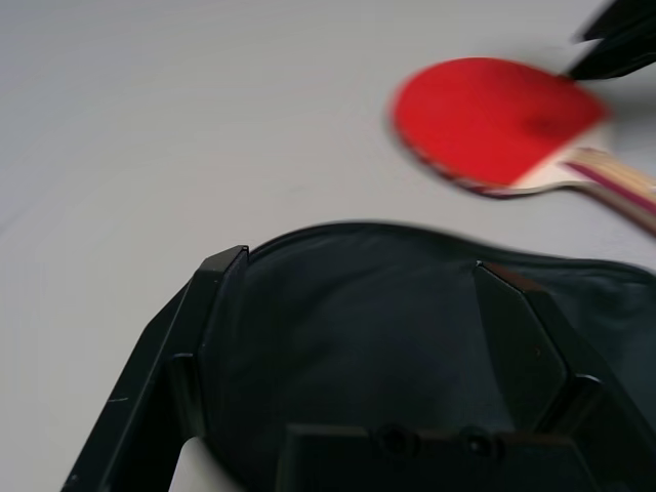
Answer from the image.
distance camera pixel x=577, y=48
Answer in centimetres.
38.9cm

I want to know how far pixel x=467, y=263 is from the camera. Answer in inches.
9.7in

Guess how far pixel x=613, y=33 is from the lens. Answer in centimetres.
30.6cm

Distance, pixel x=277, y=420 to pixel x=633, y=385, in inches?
7.4in

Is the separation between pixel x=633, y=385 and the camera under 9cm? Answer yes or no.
No

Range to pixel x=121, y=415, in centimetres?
6.8cm

